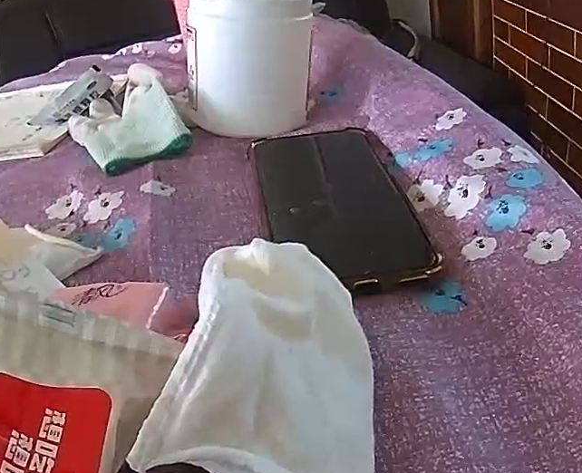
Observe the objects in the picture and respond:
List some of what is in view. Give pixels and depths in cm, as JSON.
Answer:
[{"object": "white towel", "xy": [280, 383], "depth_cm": 15.3}]

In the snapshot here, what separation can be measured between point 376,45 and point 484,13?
102.7 cm

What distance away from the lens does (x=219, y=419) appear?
140 millimetres

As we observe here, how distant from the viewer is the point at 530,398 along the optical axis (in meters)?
0.181

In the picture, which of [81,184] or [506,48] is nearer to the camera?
[81,184]

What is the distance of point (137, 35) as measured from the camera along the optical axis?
1.418 m

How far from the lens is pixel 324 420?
153mm

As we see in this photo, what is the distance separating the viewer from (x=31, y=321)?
0.502 feet

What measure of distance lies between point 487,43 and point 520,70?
0.204m

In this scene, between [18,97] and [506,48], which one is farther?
[506,48]

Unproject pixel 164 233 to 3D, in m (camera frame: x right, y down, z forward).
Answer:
(-0.066, -0.002, 0.287)

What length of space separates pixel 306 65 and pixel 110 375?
283 millimetres

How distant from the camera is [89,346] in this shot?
0.154 m

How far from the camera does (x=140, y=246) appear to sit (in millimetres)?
282

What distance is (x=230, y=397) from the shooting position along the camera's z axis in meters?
0.143

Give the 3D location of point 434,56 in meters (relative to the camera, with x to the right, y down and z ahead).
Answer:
(0.364, -0.456, 1.311)

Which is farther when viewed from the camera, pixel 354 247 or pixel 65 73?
pixel 65 73

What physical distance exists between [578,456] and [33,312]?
181mm
